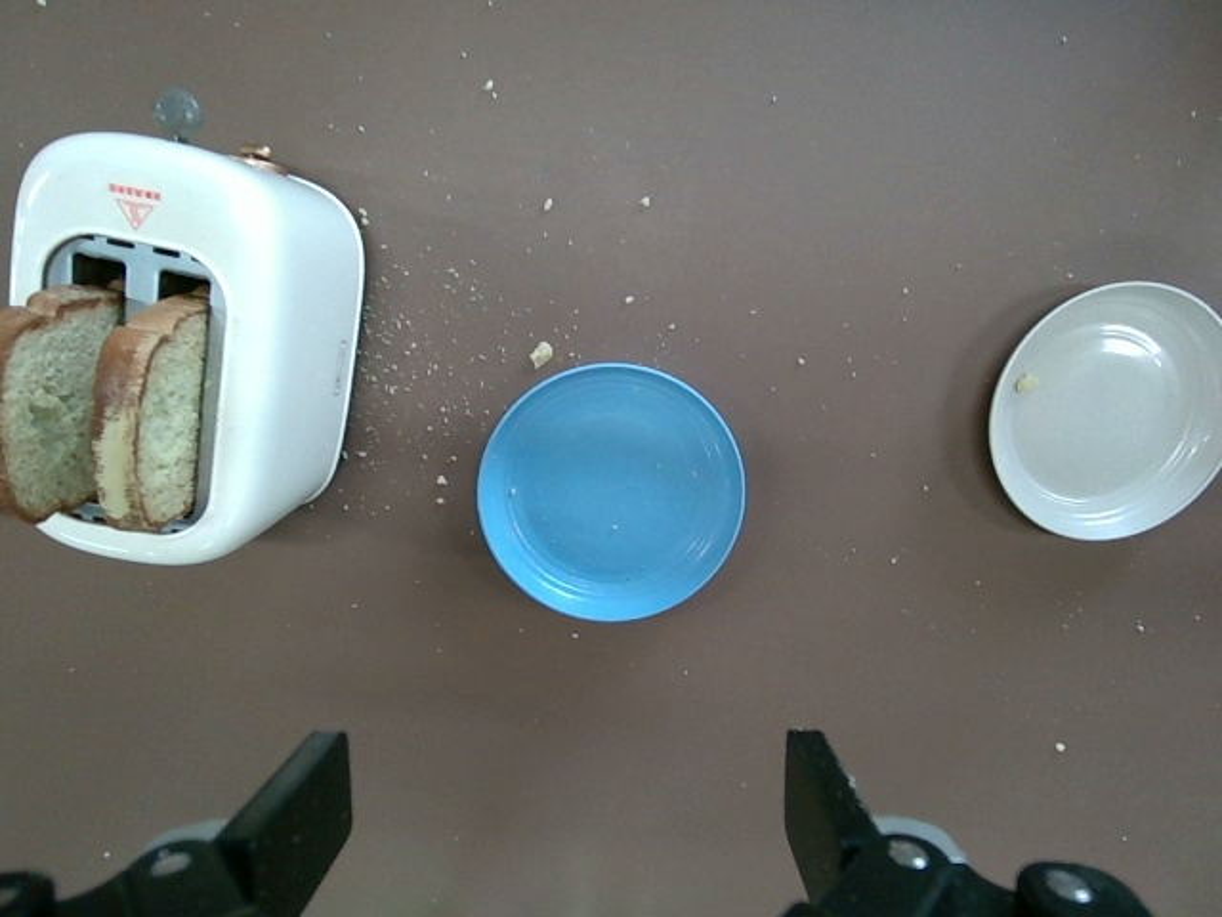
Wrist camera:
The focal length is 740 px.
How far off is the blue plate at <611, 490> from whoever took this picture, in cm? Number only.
57.0

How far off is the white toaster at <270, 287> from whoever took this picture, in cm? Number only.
37.8

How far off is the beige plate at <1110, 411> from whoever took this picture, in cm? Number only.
57.3

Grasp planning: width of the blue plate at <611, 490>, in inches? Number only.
7.9

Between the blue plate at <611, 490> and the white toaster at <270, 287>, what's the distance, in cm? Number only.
28.2

